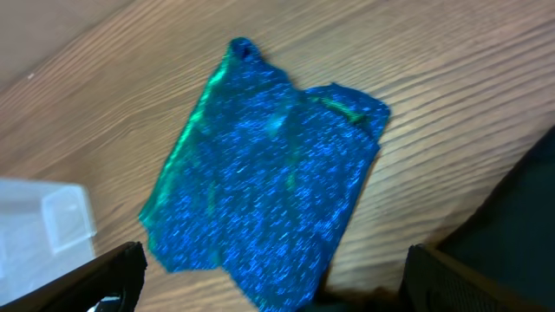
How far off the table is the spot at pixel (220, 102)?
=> Its height is 1.7 centimeters.
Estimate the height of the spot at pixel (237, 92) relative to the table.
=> Its height is 1.6 centimeters.
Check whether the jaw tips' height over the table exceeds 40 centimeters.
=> No
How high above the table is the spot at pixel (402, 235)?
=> Its height is 0.0 centimeters.
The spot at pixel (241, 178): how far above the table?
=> Its height is 1.7 centimeters.
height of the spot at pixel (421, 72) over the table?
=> Its height is 0.0 centimeters.
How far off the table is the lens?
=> The camera is at 28.5 centimeters.
